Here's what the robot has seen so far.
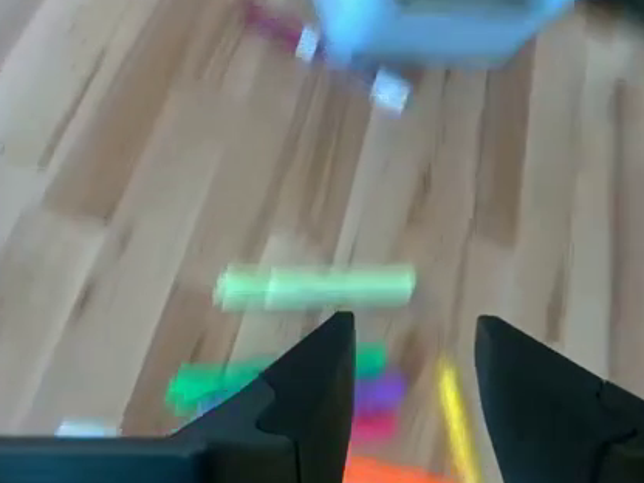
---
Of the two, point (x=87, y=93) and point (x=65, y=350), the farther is point (x=87, y=93).
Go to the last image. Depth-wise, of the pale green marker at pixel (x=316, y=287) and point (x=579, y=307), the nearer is the pale green marker at pixel (x=316, y=287).
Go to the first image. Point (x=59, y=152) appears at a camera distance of 31.1 cm.
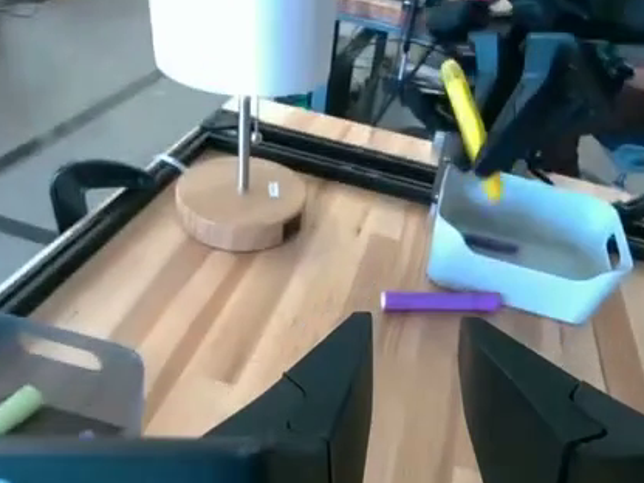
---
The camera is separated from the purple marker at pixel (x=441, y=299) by 47.9 cm.
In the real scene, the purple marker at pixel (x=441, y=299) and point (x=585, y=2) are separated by 30.4 cm, point to point.
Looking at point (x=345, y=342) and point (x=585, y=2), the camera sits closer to point (x=345, y=342).
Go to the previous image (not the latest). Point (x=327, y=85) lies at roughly 37.1 cm from the camera.
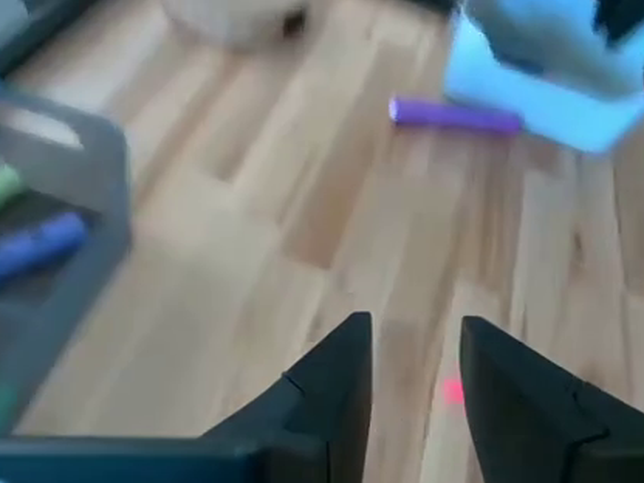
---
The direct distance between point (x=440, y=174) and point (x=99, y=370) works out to 28.5 cm.
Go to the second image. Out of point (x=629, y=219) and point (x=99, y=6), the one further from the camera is point (x=99, y=6).
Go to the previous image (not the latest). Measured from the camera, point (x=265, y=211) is 53.2 cm away.
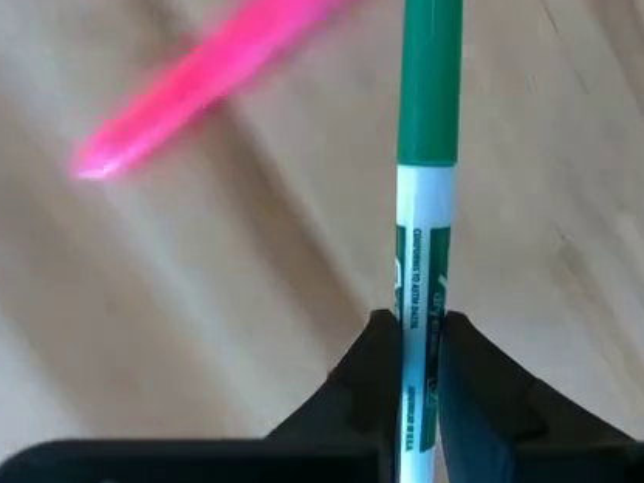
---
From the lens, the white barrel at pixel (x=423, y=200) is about 9.5 cm away.
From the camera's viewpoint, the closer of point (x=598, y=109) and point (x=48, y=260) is point (x=598, y=109).
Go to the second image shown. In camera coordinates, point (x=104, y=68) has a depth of 289.2 cm.
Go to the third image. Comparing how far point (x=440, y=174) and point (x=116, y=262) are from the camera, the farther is point (x=440, y=174).
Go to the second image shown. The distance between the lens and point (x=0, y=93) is 254.7 cm.
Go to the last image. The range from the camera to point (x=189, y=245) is 13.8 cm.
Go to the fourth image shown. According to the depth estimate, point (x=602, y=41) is 12.0 cm from the camera.
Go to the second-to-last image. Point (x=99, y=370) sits 29.0 cm from the camera.
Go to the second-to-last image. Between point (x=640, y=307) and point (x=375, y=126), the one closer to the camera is point (x=640, y=307).
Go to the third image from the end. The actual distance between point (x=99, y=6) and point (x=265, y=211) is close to 377.4 cm.
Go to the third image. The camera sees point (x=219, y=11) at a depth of 44.6 cm.
